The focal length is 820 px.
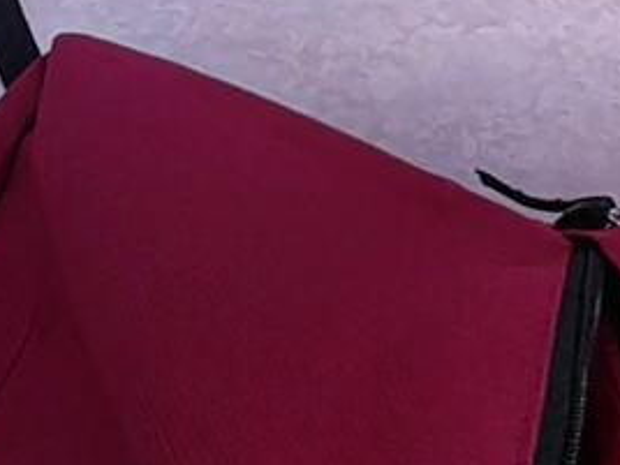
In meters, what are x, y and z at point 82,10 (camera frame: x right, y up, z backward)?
(-0.121, 0.120, -0.416)

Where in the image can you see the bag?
(223,408)

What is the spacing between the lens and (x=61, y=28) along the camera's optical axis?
0.41 m

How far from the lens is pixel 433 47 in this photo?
44.3cm

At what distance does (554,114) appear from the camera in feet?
1.42

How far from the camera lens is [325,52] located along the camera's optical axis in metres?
0.43

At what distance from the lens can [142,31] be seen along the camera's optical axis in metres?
0.41

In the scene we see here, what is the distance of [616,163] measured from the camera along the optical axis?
16.60 inches

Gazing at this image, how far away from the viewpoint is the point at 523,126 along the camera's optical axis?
1.387 ft

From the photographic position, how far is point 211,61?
16.14 inches

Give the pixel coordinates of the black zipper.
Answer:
[579,408]
